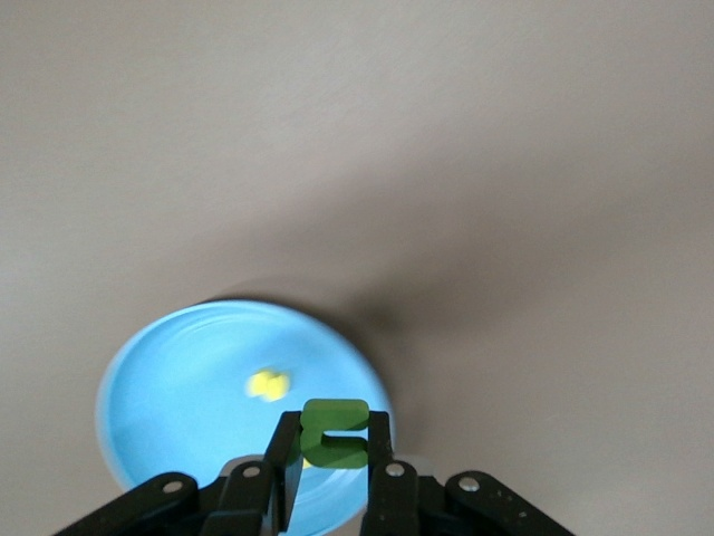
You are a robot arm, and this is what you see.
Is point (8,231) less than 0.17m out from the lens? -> no
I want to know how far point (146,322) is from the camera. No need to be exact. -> approx. 30cm
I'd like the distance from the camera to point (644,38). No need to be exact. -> approx. 24cm
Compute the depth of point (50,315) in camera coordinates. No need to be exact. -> approx. 30cm
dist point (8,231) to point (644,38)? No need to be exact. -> approx. 41cm
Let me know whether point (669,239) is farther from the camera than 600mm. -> no
